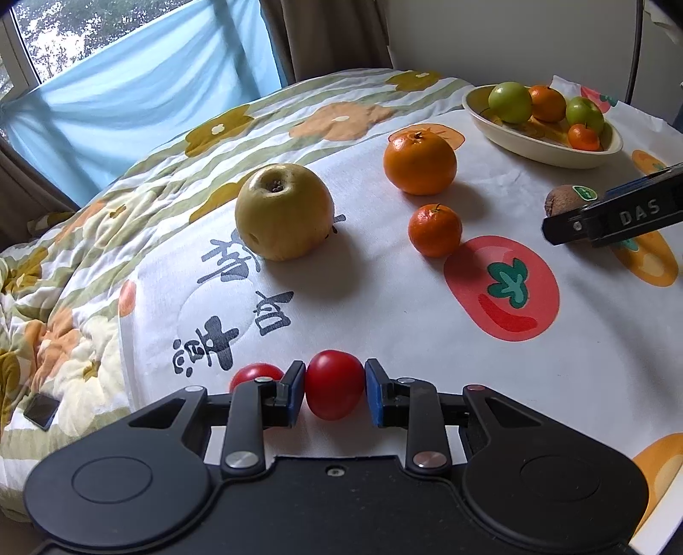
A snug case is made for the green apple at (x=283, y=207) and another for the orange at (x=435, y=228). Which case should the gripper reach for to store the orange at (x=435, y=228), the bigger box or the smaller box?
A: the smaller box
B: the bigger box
A
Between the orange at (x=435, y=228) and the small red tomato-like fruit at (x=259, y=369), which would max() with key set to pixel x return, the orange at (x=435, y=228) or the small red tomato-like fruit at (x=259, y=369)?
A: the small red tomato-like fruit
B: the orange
B
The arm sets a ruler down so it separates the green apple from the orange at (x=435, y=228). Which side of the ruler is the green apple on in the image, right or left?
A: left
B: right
A
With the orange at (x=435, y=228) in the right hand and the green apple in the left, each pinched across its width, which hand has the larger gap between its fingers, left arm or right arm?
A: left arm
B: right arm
A
